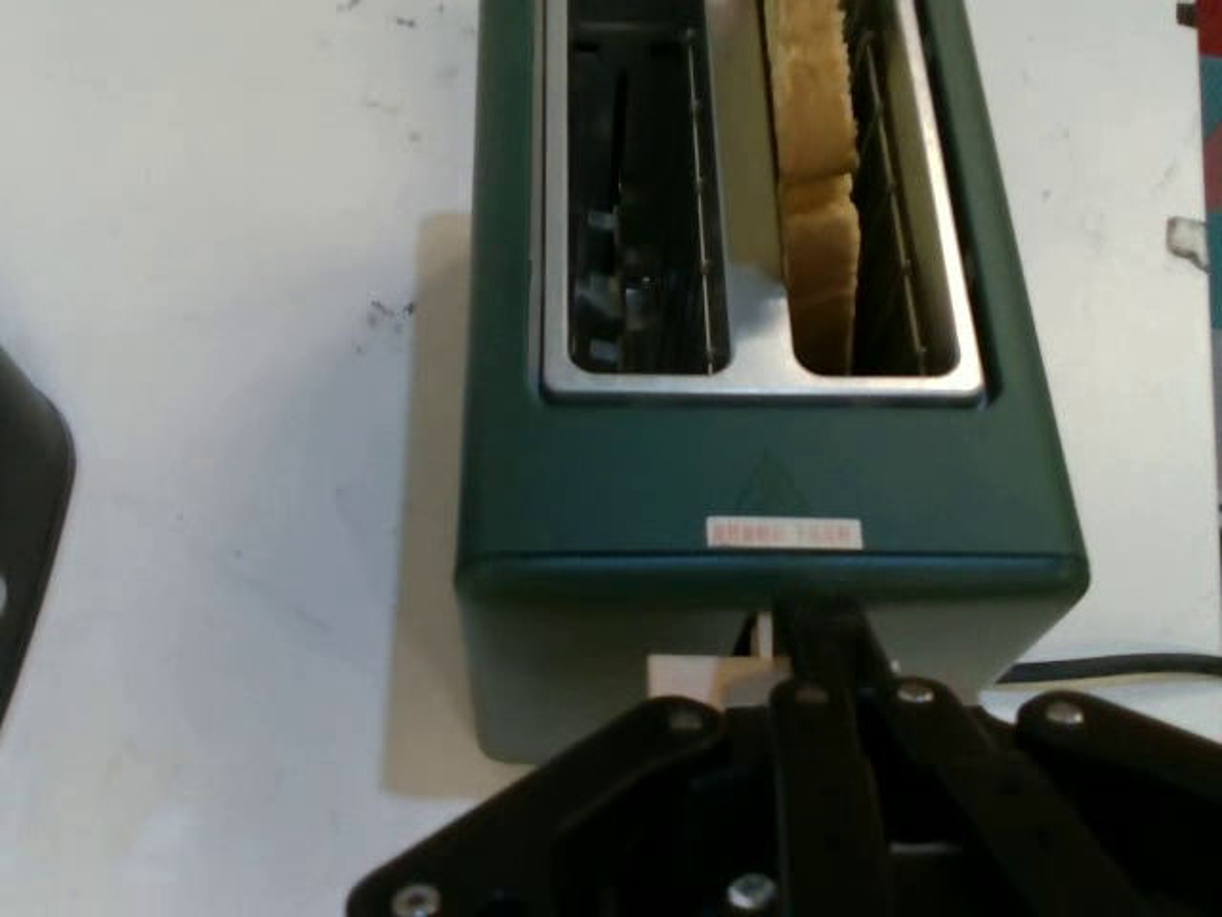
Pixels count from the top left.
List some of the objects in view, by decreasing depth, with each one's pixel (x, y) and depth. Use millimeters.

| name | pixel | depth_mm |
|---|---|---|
| black plastic object | [37, 463] | 366 |
| green toaster | [653, 461] | 227 |
| bread slice | [814, 123] | 223 |

